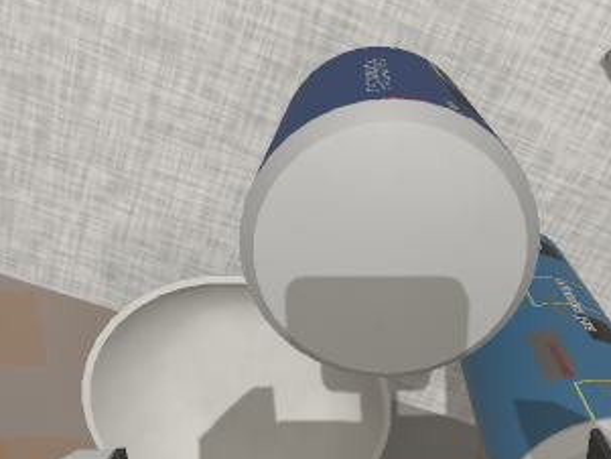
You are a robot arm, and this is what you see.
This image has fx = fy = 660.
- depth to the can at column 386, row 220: 15 cm
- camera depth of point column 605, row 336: 19 cm
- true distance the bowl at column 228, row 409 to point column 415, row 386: 9 cm
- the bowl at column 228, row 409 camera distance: 31 cm
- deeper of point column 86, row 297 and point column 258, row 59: point column 86, row 297
